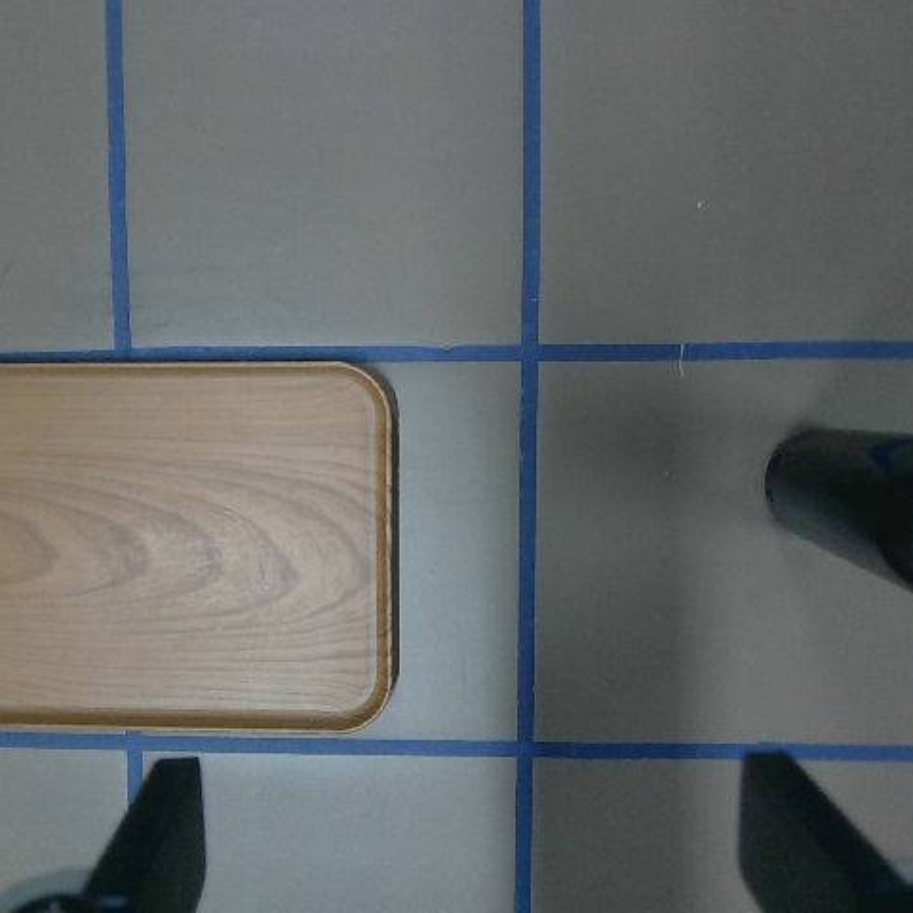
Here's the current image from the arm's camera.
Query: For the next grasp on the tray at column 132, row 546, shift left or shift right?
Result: left
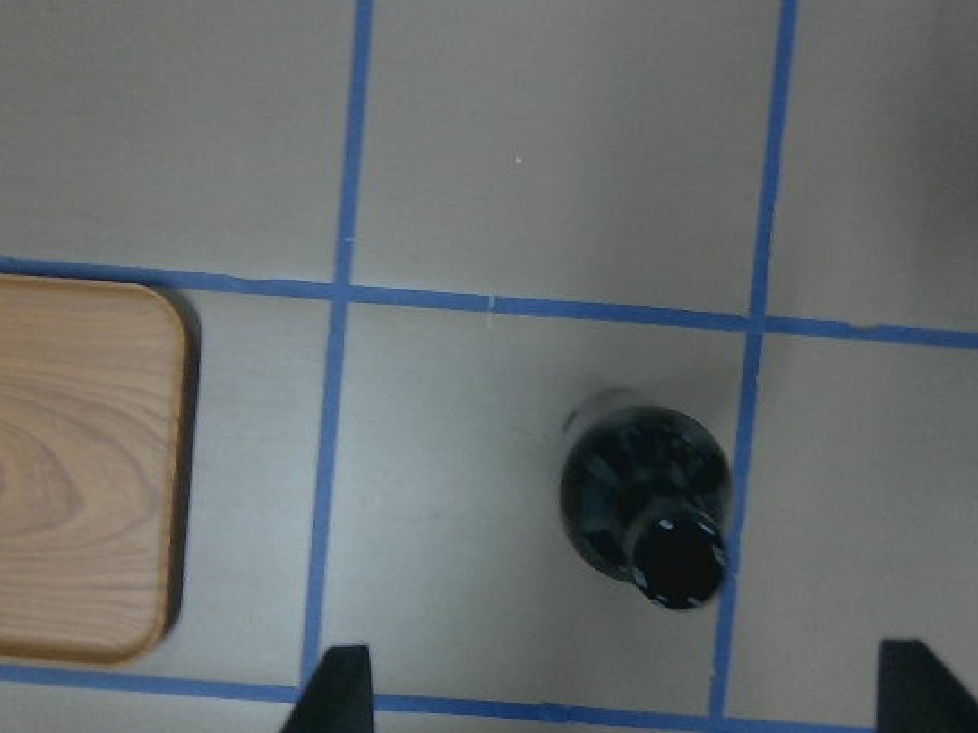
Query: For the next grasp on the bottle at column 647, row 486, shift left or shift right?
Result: right
